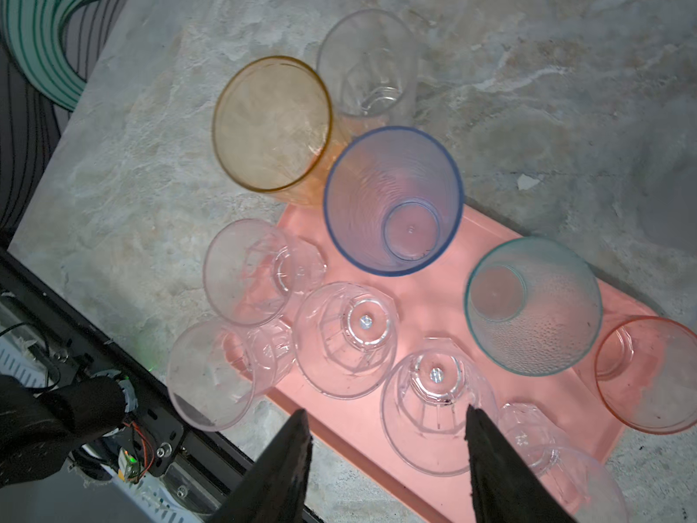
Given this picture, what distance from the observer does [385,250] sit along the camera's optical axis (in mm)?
175

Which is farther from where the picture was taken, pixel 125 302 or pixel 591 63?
pixel 125 302

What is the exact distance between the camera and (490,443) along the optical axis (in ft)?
0.242

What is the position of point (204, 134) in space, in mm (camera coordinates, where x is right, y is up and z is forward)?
(-174, 146, 383)

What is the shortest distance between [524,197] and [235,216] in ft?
1.059

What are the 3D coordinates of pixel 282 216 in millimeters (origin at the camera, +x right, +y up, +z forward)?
(-72, 48, 343)

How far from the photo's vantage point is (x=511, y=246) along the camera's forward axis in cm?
17.3

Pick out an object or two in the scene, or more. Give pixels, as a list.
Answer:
- teal glass (534, 305)

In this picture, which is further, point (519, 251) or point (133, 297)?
point (133, 297)

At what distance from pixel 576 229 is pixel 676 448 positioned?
0.667 ft

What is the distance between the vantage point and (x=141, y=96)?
0.413 metres

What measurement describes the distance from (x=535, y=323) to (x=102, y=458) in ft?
1.662

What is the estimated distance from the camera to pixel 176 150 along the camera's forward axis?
0.395m

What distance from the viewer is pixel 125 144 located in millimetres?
420

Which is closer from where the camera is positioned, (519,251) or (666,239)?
(519,251)

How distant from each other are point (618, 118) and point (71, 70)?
2.289 feet

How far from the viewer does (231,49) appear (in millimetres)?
377

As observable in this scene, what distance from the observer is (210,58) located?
385 mm
